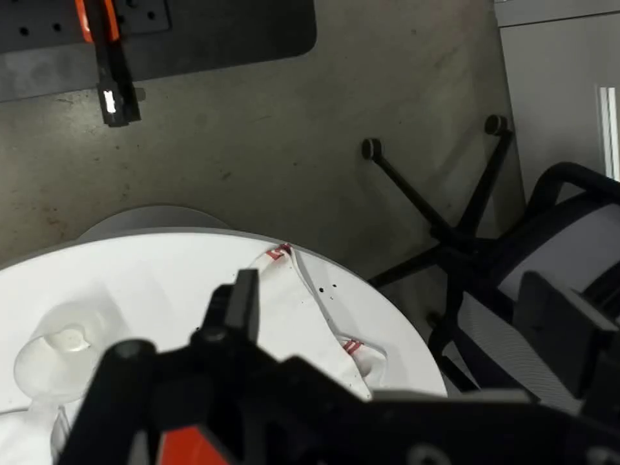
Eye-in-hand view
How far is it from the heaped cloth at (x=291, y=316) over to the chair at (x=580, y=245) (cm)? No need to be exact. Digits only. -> 56
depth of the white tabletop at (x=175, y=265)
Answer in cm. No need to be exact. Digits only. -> 56
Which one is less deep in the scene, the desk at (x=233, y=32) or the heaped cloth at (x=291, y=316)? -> desk
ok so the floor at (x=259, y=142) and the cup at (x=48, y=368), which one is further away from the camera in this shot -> floor
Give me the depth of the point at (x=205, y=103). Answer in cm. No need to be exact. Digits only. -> 121
